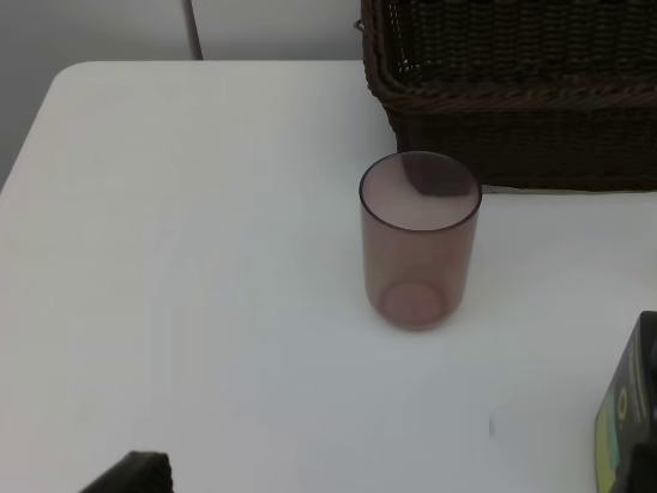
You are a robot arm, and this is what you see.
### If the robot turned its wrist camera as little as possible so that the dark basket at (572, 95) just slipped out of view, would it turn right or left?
left

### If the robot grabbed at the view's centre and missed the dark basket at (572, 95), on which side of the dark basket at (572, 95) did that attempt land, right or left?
left

